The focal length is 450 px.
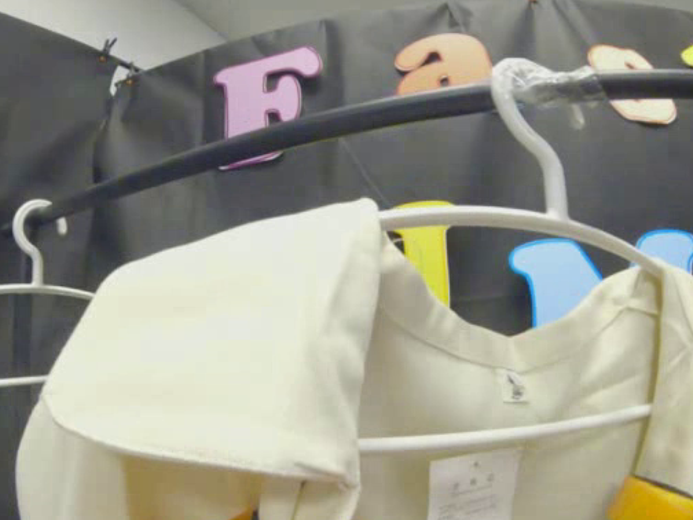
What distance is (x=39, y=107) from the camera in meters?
0.868

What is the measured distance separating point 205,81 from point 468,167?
0.699 m

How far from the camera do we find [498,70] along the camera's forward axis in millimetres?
182

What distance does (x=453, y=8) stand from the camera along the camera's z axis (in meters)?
0.853

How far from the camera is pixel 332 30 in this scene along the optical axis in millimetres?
938

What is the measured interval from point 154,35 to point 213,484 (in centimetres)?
204.4

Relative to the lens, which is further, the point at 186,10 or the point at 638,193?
the point at 186,10

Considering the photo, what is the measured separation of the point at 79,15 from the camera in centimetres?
115.0

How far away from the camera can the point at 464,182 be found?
0.761 m

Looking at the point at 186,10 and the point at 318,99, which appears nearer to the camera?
the point at 318,99

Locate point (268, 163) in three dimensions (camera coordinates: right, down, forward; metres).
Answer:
(-0.157, -0.233, 0.893)

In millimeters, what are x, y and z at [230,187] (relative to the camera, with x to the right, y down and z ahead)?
(-244, -179, 907)

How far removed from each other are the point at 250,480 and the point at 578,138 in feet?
2.696

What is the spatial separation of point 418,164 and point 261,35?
1.998 feet

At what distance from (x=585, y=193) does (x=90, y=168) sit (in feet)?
3.741

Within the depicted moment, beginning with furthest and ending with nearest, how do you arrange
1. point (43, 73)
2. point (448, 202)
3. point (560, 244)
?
point (43, 73), point (448, 202), point (560, 244)

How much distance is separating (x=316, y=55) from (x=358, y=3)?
1.504 metres

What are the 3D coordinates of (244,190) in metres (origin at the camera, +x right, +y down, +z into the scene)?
(-0.211, -0.168, 0.895)

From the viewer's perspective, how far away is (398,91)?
84.8 centimetres

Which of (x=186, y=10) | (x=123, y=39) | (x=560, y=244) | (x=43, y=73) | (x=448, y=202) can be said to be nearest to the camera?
(x=560, y=244)

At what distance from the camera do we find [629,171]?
667 mm

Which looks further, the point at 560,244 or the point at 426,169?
the point at 426,169

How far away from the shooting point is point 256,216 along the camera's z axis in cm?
87.4
